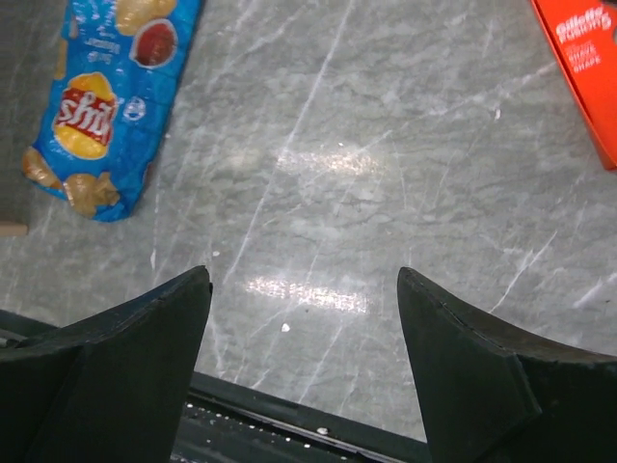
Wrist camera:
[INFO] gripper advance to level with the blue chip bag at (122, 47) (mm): 329
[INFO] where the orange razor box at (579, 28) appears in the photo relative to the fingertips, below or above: above
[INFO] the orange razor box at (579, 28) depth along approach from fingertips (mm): 195
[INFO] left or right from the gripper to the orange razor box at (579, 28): right
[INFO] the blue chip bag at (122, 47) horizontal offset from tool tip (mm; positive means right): -207
